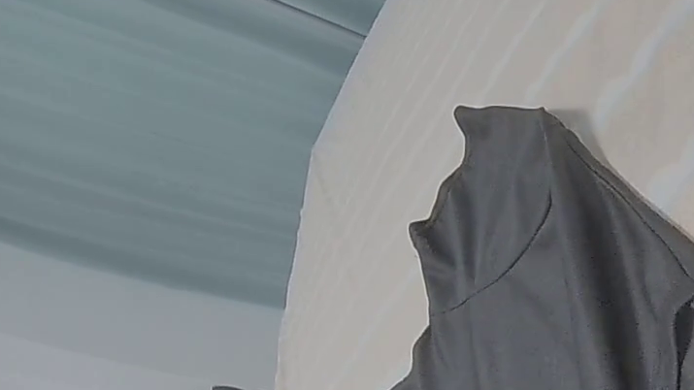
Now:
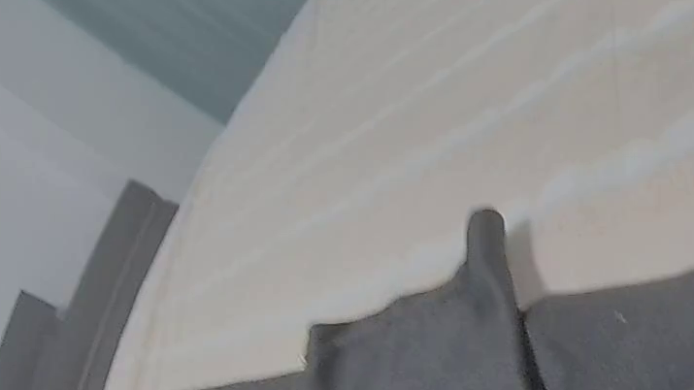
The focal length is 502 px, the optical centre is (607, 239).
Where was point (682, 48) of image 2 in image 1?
[630, 123]
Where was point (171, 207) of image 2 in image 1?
out of view
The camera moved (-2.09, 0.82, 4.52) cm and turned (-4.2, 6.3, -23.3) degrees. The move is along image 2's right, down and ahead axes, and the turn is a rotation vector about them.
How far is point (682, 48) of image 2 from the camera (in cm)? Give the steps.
Same point in image 1: (630, 123)
Lens distortion: too large to triangulate
Depth by eye ≈ 20.3 cm
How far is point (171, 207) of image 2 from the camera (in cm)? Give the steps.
Same point in image 1: out of view, so can't triangulate
Depth by eye ≈ 168.7 cm
